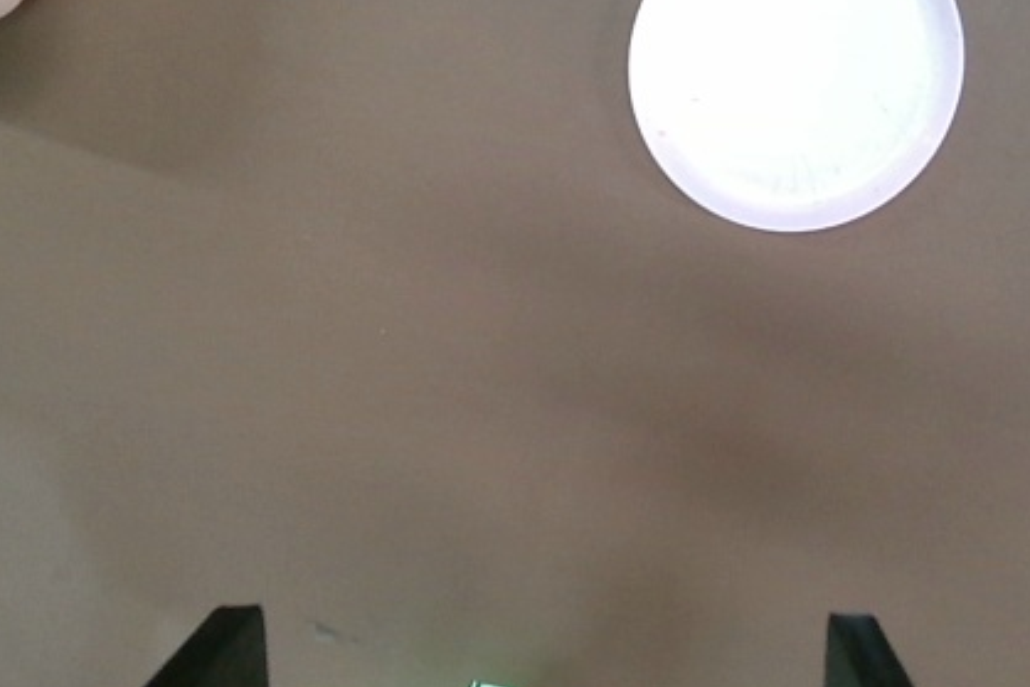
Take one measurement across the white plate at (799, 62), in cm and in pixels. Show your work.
Actual size ≈ 18.7 cm
Opposite edges: (629, 64), (964, 64)
Size in pixels = 964 - 629 = 335 px
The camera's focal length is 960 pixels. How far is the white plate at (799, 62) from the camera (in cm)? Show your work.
Depth = focal length · actual size / size in pixels = 960 · 18.7 / 335 = 53.6 cm
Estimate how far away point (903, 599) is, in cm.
61.7
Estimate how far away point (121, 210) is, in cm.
64.6
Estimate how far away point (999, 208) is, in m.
0.550
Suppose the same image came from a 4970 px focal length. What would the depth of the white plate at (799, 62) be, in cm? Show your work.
Depth = focal length · actual size / size in pixels = 4970 · 18.7 / 335 = 277.4 cm
